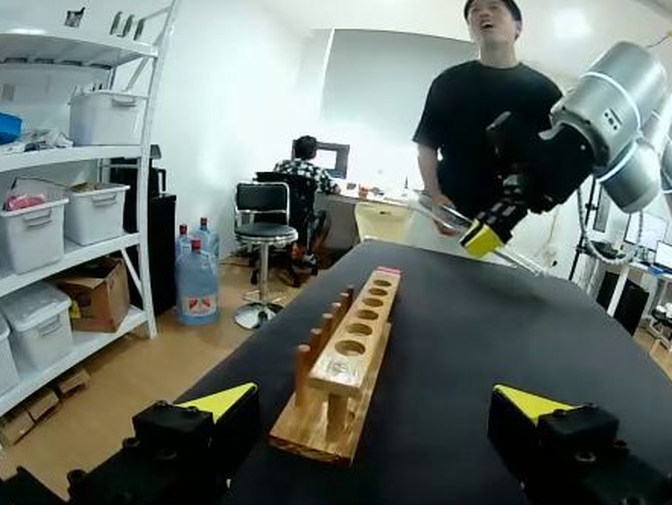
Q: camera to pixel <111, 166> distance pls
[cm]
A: 142.6 cm
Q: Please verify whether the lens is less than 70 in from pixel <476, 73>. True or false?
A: true
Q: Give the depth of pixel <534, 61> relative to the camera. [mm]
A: 2173 mm
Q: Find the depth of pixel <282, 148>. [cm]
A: 316.3 cm
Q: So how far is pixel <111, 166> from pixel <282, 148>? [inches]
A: 77.1 in
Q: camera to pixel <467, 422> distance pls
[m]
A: 0.261 m
